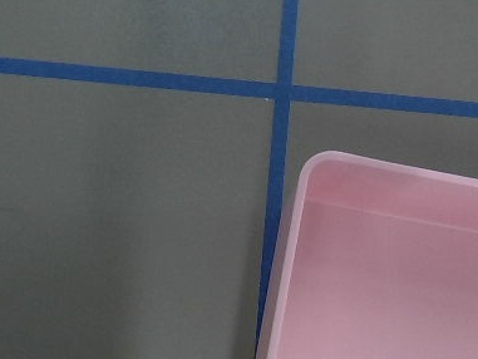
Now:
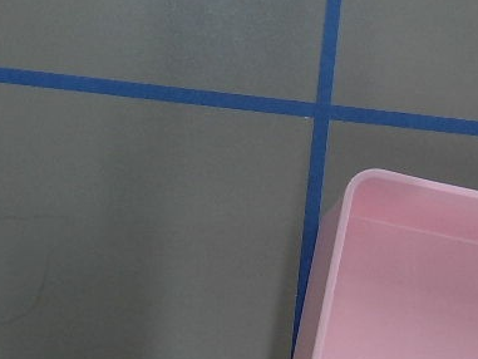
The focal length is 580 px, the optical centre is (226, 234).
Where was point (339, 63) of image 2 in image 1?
[299, 41]
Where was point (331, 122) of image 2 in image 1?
[292, 103]
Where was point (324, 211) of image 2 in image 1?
[286, 196]
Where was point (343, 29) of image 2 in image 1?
[302, 5]
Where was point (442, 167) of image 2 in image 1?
[408, 148]
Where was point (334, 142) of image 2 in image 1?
[295, 124]
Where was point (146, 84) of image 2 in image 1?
[96, 67]
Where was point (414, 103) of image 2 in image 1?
[378, 82]
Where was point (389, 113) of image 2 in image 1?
[352, 93]
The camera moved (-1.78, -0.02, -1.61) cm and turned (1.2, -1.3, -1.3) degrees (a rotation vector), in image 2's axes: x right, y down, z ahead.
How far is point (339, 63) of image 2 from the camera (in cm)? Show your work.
Same point in image 1: (299, 41)
Lens distortion: small
Corrected for the turn = (299, 41) rotated by (-1.2, 1.3, 1.3) degrees = (316, 56)
Parallax in x = 316 - 339 = -23 px
Pixels from centre = 316 - 226 = 90 px
Depth = (focal length * move right - pixels from centre * move ahead) / parallax = (580 * (-1.78) - 90 * (-1.61)) / (-23) = (-1032.4 - (-144.9)) / (-23) = -887.5 / (-23) = 38.6 cm
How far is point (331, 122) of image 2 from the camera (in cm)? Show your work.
Same point in image 1: (292, 103)
Lens distortion: small
Corrected for the turn = (292, 103) rotated by (-1.2, 1.3, 1.3) degrees = (308, 117)
Parallax in x = 308 - 331 = -23 px
Pixels from centre = 308 - 226 = 82 px
Depth = (focal length * move right - pixels from centre * move ahead) / parallax = (580 * (-1.78) - 82 * (-1.61)) / (-23) = (-1032.4 - (-132.02)) / (-23) = -900.38 / (-23) = 39.1 cm
